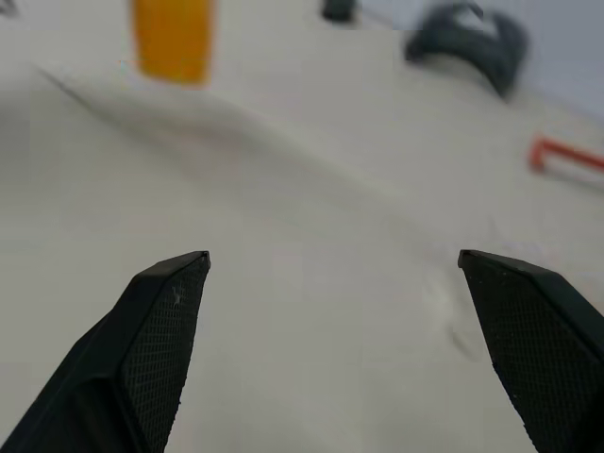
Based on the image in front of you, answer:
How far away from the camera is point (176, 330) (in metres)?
0.077

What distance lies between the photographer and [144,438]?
0.062 meters

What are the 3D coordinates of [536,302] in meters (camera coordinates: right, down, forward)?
(0.046, 0.015, 0.070)

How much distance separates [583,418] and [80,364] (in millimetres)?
80

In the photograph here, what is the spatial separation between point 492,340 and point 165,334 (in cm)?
7.3

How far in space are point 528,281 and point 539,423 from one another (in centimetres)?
2.6

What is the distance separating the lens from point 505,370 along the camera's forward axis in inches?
3.17

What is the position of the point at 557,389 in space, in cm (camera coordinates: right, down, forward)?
(4.7, 2.9, 6.5)

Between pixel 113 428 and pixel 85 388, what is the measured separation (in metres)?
0.010

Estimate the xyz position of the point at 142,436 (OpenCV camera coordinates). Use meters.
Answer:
(-0.025, 0.035, 0.062)

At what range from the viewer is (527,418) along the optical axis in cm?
7.2

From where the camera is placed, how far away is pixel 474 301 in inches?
3.75

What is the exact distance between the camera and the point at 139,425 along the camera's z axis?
0.200 feet

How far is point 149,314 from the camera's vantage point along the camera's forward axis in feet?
0.215

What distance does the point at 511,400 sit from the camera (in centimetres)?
7.7

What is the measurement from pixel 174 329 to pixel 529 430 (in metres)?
0.073

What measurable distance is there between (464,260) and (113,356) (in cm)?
8.6

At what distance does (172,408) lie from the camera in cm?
7.4
